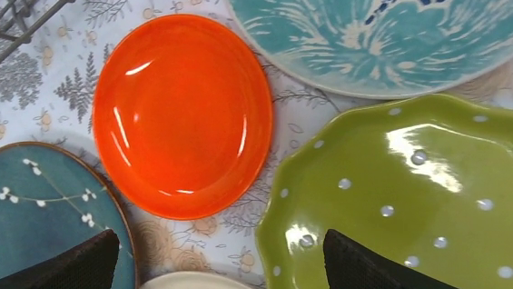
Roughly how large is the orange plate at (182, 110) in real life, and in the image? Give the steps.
Actual size ≈ 14.8 cm
Edges: (182, 14), (182, 218)
Size in pixels = 218 − 14 = 204 px
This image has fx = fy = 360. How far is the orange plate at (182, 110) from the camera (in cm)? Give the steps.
Distance from the camera = focal length × actual size ÷ size in pixels = 360 × 14.8 ÷ 204 = 26.1 cm
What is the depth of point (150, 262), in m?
0.316
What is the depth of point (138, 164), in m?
0.291
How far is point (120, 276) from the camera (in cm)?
30.1
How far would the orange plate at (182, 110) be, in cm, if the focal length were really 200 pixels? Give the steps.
Distance from the camera = focal length × actual size ÷ size in pixels = 200 × 14.8 ÷ 204 = 14.5 cm
